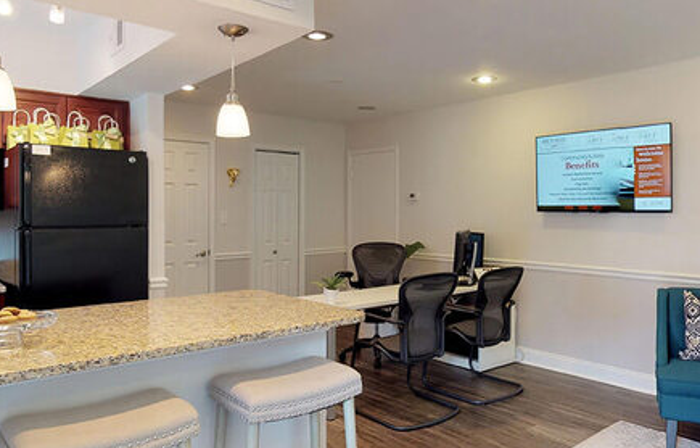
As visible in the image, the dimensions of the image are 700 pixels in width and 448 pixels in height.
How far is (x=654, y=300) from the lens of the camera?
4140 millimetres

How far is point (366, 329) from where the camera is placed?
5.10 metres

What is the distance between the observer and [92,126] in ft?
11.7

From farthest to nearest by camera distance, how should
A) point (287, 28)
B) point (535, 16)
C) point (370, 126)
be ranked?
point (370, 126)
point (535, 16)
point (287, 28)

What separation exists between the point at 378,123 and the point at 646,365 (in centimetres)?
356

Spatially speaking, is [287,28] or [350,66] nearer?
[287,28]

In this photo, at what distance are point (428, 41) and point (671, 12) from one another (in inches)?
51.4

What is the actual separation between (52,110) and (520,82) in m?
3.60

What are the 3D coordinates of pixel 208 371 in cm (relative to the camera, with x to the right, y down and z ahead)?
(-55, 56, 206)

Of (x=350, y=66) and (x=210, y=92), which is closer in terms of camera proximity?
(x=350, y=66)

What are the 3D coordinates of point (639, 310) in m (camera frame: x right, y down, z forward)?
(2.20, 0.65, 4.21)

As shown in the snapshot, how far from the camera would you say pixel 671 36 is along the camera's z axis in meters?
3.35

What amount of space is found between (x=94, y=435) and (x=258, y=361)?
798 millimetres

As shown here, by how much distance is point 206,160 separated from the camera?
5.49 m

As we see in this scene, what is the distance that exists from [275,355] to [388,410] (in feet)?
5.76

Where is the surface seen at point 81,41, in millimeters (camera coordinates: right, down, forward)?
(-1856, -1261, 3573)

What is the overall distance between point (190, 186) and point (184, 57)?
9.52 ft

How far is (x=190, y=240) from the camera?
17.7 ft

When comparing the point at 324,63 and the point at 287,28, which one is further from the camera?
the point at 324,63

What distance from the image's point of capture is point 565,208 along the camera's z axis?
14.8ft

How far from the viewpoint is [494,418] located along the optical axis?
3643 millimetres

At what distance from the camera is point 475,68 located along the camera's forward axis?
4024 millimetres

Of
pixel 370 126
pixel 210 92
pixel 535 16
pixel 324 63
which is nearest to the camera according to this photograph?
pixel 535 16
